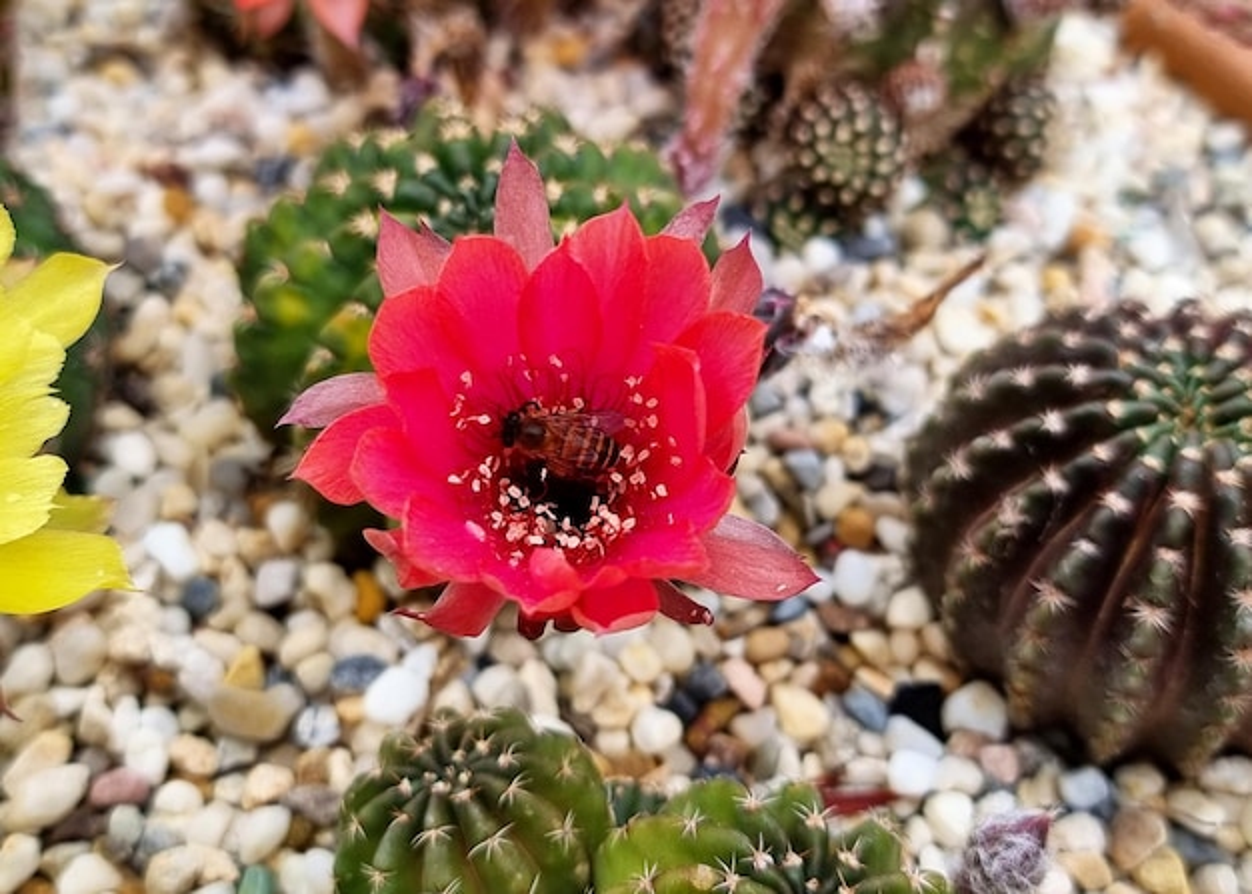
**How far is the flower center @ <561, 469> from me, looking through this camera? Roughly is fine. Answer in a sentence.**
Along the camera's viewing axis, the flower center @ <561, 469> is 8 inches out.

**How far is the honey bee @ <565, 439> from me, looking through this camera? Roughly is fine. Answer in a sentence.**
Along the camera's viewing axis, the honey bee @ <565, 439> is 8 inches out.

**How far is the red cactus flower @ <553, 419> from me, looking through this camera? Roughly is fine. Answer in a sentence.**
Along the camera's viewing axis, the red cactus flower @ <553, 419> is 8 inches out.

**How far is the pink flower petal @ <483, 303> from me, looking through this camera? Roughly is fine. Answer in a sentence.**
Along the camera's viewing axis, the pink flower petal @ <483, 303> is 8 inches out.

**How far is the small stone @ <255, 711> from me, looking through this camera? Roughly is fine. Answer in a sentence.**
Along the camera's viewing axis, the small stone @ <255, 711> is 10 inches out.

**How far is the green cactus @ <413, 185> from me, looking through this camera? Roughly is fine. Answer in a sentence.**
Along the camera's viewing axis, the green cactus @ <413, 185> is 10 inches out.

